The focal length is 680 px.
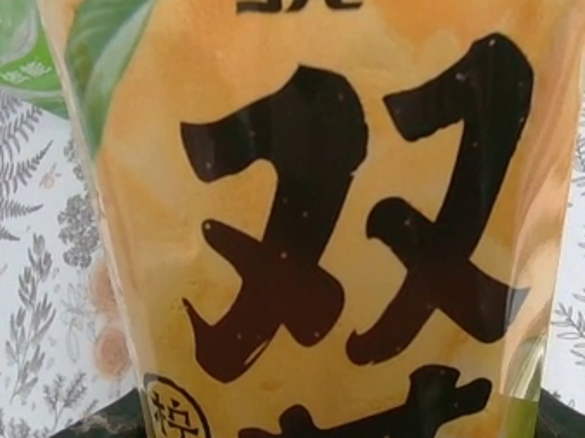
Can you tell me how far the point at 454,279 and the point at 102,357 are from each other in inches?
15.41

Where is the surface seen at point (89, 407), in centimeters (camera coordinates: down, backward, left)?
(11.6, -41.7, 12.5)

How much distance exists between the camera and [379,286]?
6.0cm

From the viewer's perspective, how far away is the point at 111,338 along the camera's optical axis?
42.0cm

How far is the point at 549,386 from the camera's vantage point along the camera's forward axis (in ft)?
1.023

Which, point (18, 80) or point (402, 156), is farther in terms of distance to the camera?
point (18, 80)

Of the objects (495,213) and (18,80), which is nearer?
(495,213)

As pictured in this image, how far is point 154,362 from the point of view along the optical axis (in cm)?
7.4

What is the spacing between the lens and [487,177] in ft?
0.189

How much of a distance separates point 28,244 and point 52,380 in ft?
0.301

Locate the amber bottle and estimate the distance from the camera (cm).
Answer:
(347, 208), 5.8 cm

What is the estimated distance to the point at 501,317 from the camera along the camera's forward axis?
6.4 cm

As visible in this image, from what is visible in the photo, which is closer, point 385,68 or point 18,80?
point 385,68

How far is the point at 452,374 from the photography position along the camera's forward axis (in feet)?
0.214

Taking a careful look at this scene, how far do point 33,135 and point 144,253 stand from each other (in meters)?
0.443

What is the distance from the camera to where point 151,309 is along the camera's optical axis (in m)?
0.070

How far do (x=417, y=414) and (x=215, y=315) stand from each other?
0.023 m

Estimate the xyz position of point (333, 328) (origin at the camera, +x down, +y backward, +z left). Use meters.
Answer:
(0.010, -0.063, -0.004)
